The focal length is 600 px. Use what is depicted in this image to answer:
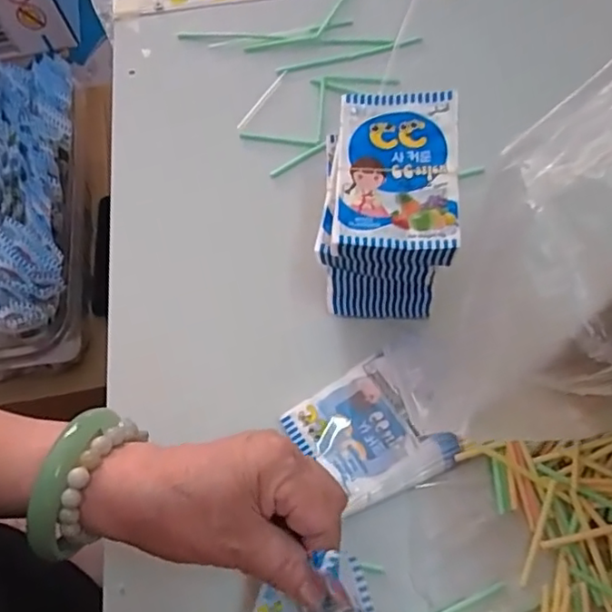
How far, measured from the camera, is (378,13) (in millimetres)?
512

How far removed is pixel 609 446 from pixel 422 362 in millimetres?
126

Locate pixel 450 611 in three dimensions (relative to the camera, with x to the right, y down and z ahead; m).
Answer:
(0.080, 0.169, 0.333)

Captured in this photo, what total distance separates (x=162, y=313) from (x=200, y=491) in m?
0.199

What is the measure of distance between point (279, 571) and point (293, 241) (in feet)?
0.768

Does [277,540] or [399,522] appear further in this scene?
[399,522]

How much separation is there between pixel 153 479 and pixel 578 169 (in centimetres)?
22.1

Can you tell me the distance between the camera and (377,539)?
35.4 cm

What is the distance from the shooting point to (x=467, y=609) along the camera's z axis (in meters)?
0.332

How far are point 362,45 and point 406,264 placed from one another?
0.246 metres

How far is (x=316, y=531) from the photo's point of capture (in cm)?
29.2

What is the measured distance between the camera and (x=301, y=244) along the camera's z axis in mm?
443

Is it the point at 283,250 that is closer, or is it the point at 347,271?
the point at 347,271

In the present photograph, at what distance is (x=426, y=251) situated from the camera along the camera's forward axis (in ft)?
1.076

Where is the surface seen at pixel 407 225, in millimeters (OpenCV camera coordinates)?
(56, -44, 333)

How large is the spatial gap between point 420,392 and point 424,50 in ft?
1.078

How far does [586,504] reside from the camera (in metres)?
0.342

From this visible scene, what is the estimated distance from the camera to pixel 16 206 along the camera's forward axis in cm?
55.2

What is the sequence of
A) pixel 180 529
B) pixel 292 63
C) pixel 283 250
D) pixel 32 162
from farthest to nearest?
pixel 32 162 → pixel 292 63 → pixel 283 250 → pixel 180 529

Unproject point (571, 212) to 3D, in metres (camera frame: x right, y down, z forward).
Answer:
(0.090, -0.032, 0.203)

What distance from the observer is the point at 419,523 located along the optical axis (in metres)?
0.351

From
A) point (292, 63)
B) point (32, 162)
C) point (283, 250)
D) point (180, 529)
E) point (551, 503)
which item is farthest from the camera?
point (32, 162)
